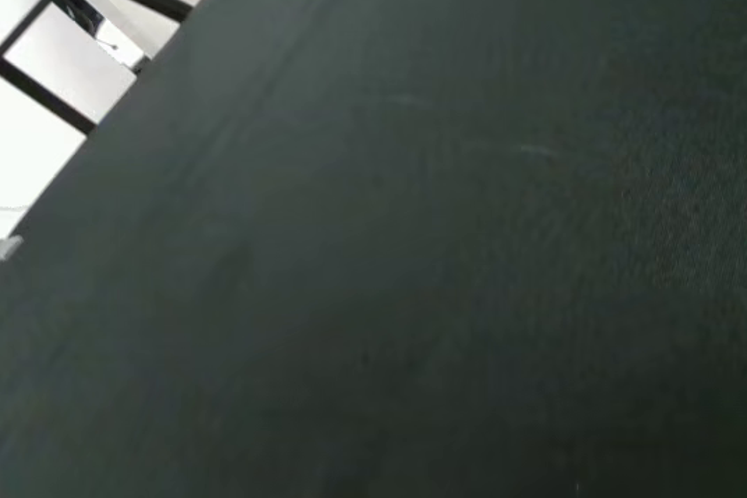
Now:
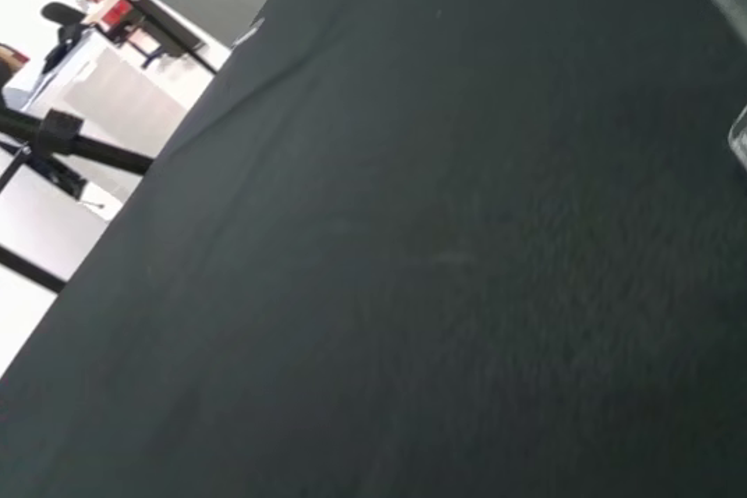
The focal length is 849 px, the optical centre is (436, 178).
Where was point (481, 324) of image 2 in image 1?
[566, 220]
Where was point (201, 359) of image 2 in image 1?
[251, 215]
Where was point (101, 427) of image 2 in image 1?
[142, 267]
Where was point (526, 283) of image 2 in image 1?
[619, 185]
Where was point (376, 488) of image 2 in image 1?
[445, 366]
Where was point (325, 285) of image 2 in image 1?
[389, 159]
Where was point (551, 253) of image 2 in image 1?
[649, 158]
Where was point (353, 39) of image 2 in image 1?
out of view
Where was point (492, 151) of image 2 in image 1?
[584, 43]
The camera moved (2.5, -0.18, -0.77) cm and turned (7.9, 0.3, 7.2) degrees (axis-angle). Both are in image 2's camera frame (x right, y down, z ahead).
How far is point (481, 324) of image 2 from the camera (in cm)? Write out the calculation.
In image 1: (566, 220)
Lens distortion: small
Without the rotation = (566, 220) rotated by (-7.9, -0.3, -7.2) degrees = (575, 322)
Parallax in x = 575 - 481 = 94 px
Pixels from centre = 575 - 436 = 139 px
Depth = (focal length * move right - pixels from centre * move ahead) / parallax = (849 * 2.5 - 139 * (-0.77)) / 94 = (2122.5 - (-107.03)) / 94 = 2229.53 / 94 = 23.7 cm
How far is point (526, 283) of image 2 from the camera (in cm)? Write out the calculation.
In image 1: (619, 185)
Lens distortion: small
Without the rotation = (619, 185) rotated by (-7.9, -0.3, -7.2) degrees = (623, 280)
Parallax in x = 623 - 526 = 97 px
Pixels from centre = 623 - 436 = 187 px
Depth = (focal length * move right - pixels from centre * move ahead) / parallax = (849 * 2.5 - 187 * (-0.77)) / 97 = (2122.5 - (-143.99)) / 97 = 2266.49 / 97 = 23.4 cm
